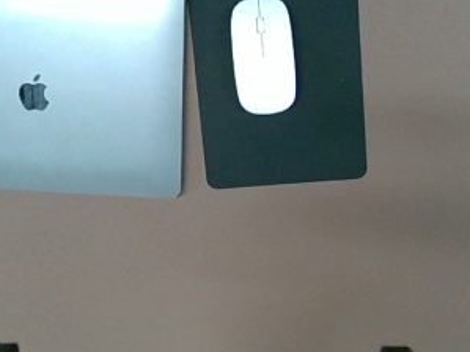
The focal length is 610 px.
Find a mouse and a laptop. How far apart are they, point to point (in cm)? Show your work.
Mouse: at (264, 57), depth ≈ 59.7 cm
Laptop: at (30, 87), depth ≈ 61.1 cm
Offset in the image plane ≈ 23.6 cm
Depth offset = 61.1 - 59.7 = 1.4 cm
Total distance = sqrt(offset in the image plane^2 + depth offset^2) = sqrt(23.6^2 + 1.4^2) = 23.6 cm
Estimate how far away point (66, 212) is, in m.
0.644
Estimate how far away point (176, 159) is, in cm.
62.0
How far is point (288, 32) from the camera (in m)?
0.592
